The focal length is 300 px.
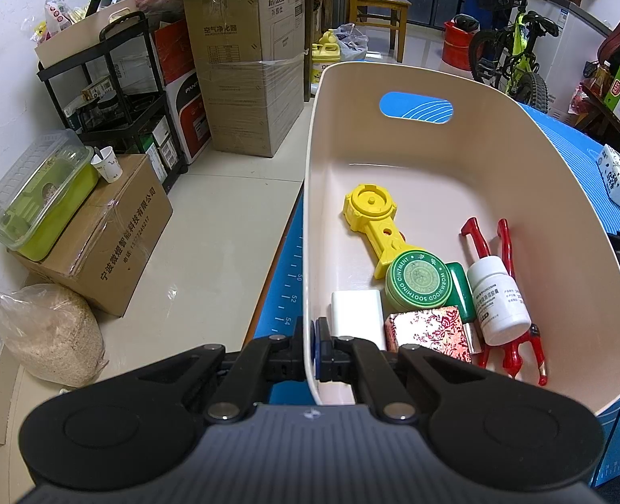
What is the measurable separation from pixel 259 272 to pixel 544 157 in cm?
67.0

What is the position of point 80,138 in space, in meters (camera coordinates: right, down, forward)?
(-0.674, -0.328, 0.640)

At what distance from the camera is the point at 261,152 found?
0.980m

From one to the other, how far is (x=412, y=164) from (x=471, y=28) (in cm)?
191.0

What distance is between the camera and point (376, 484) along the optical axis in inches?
1.48

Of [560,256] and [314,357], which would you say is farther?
[560,256]

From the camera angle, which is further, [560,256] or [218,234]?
[218,234]

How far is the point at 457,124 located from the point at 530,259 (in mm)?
157

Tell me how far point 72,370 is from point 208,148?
87.0 cm

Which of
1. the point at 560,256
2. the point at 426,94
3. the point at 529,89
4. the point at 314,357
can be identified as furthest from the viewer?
the point at 529,89

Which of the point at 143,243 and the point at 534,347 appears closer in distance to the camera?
the point at 534,347

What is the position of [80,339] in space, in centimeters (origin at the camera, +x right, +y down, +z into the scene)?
(-53.9, 20.4, 53.0)

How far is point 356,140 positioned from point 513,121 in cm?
16.4

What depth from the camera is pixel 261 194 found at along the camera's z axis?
90.1cm

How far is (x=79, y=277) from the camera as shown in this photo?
507 mm

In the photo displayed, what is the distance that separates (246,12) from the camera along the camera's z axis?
0.575m

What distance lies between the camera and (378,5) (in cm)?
126.4

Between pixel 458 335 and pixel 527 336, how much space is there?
72 millimetres

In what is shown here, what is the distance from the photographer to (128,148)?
690 millimetres

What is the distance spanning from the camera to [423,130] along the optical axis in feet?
0.923

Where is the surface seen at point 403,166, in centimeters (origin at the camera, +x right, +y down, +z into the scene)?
(10.4, -9.5, 31.2)

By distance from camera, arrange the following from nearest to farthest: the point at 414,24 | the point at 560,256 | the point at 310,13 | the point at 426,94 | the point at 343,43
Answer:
the point at 560,256, the point at 426,94, the point at 310,13, the point at 343,43, the point at 414,24

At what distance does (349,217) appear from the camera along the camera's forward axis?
261 mm
